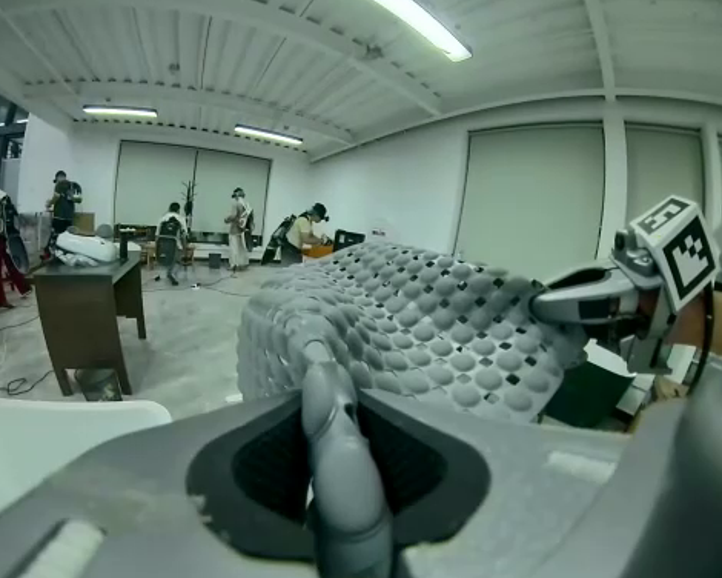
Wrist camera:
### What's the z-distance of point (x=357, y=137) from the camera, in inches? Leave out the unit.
138.4

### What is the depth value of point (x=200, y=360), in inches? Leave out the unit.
56.7

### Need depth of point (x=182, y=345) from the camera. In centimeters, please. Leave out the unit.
154.2

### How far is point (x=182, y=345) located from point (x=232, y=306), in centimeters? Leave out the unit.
98.2

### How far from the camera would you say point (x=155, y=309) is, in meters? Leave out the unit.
1.924

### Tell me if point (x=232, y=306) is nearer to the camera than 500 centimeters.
Yes.

